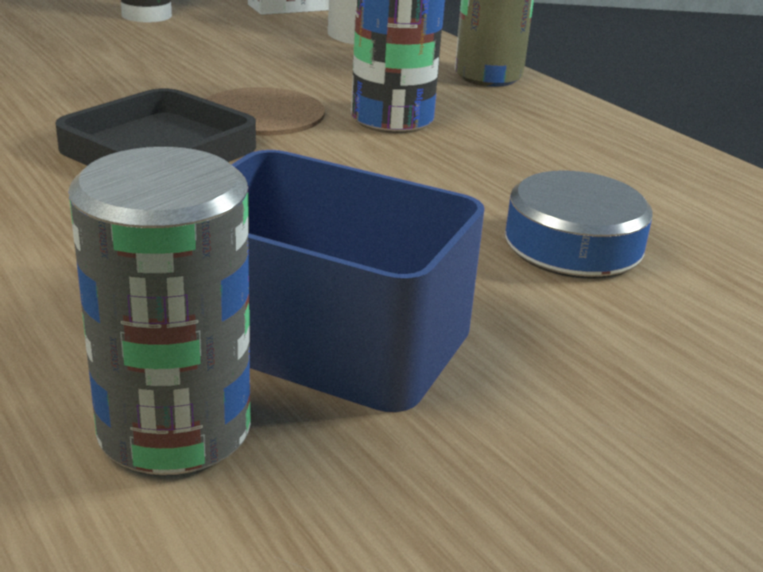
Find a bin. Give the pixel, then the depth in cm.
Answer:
[346, 303], 43.0 cm

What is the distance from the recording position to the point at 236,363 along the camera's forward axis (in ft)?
1.289

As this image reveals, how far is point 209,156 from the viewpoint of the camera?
38.7cm

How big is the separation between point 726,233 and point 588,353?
0.622ft

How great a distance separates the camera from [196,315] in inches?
14.37

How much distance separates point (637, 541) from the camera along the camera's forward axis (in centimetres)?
38.7

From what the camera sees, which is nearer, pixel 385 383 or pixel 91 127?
pixel 385 383

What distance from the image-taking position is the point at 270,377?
467 mm

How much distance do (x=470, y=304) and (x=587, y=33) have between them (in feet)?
9.909

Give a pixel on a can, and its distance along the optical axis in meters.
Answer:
(164, 306), 0.358 meters

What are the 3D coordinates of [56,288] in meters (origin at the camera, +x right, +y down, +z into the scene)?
(-0.175, 0.002, 0.526)

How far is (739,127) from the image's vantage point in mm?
2598

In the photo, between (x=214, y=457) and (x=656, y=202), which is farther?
(x=656, y=202)

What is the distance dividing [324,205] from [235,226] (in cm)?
16.5

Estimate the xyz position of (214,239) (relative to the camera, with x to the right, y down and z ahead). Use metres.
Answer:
(-0.061, -0.017, 0.355)

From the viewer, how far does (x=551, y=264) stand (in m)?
0.566

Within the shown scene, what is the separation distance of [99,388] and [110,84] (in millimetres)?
483

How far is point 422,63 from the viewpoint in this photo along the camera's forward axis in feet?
2.380

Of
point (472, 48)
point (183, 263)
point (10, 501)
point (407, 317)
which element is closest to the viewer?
point (183, 263)
